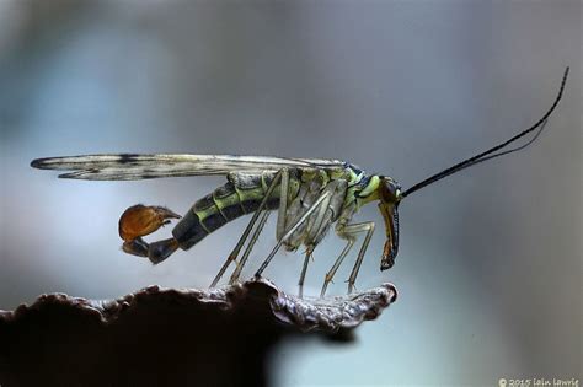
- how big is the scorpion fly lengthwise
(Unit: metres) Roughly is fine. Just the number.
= 0.02
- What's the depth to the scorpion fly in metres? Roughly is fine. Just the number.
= 0.05
